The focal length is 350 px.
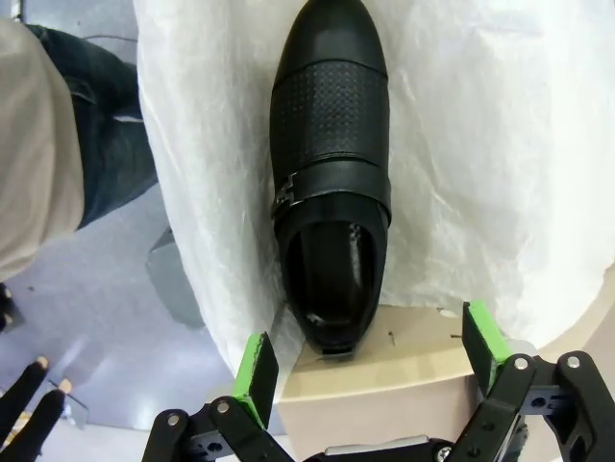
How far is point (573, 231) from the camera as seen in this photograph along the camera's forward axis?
0.184m

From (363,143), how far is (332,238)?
6.2cm

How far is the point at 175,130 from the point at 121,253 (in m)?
1.363

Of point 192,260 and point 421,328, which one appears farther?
point 421,328

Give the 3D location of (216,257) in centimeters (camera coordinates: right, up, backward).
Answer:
(-5.2, -1.2, -19.1)

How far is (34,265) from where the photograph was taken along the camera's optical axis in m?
1.377

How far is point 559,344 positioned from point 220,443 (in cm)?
25.1

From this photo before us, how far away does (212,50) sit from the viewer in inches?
6.88

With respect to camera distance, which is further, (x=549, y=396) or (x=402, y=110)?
(x=402, y=110)

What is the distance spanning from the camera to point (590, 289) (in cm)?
22.9

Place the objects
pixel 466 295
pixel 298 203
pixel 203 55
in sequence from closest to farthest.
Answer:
pixel 203 55 → pixel 298 203 → pixel 466 295

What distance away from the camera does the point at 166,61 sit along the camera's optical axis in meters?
0.160

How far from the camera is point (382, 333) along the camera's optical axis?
0.275 m

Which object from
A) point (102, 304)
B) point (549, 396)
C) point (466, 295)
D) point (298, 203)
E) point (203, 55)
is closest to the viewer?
point (549, 396)

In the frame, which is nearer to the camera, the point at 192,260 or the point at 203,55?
the point at 203,55

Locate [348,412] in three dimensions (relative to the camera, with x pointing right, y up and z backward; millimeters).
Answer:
(48, -215, -389)

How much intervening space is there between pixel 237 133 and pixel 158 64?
0.064 meters

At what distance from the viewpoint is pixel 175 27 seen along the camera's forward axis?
0.499 feet

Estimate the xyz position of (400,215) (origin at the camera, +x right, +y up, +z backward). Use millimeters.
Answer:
(80, 19, -299)

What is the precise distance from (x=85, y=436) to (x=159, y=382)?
3.829 feet

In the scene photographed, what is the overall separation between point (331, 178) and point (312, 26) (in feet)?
0.375

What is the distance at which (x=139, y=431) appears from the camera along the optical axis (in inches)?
69.24

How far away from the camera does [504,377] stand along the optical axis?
0.083 metres
